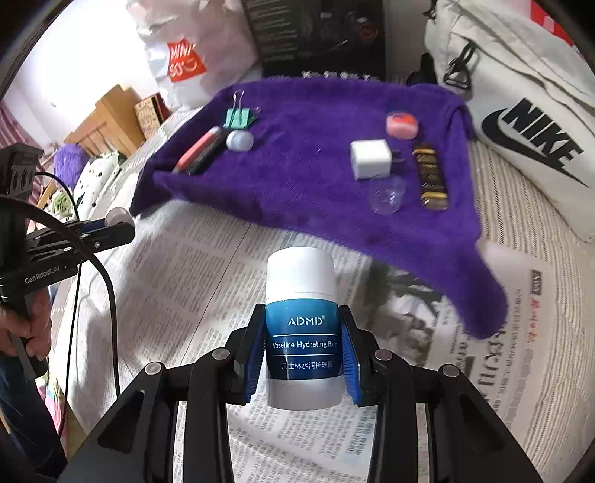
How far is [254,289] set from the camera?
162mm

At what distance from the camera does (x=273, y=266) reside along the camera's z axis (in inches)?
4.41

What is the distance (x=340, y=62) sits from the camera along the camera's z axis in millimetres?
251

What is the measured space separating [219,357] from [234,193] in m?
0.12

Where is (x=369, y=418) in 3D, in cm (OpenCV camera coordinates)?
(4.1, 10.0, 10.8)

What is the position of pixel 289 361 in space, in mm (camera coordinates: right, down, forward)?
(-5, 46, 90)

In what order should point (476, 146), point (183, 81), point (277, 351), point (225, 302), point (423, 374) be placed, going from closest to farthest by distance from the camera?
point (423, 374)
point (277, 351)
point (225, 302)
point (476, 146)
point (183, 81)

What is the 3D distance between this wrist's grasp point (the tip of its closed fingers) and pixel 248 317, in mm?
46

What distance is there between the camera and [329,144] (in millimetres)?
211

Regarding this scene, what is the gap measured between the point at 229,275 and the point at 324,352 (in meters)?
0.11

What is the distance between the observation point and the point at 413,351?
4.83 inches

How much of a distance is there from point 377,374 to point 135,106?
38.92 inches

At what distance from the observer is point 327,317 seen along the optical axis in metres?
0.10

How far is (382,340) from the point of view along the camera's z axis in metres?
0.13

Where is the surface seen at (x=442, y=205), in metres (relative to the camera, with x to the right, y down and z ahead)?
(0.108, -0.037, 0.151)

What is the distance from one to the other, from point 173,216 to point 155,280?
74mm

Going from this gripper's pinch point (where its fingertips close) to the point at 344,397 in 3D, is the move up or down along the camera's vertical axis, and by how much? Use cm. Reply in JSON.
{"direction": "down", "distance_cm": 5.2}

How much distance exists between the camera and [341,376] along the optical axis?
0.10m

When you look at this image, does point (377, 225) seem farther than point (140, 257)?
No

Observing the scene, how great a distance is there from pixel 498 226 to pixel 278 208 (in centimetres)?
18.8

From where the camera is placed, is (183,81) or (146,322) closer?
(146,322)

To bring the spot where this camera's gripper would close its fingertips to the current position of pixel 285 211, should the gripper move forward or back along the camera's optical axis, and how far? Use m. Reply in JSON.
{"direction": "forward", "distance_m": 0.023}

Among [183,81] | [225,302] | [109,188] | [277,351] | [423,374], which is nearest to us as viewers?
[423,374]

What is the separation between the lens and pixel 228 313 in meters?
0.16

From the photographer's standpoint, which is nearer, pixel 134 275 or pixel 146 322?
pixel 146 322

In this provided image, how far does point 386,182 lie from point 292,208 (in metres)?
0.09

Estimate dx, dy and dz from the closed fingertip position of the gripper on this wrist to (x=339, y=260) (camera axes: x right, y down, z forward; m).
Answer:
(0.025, -0.031, 0.031)
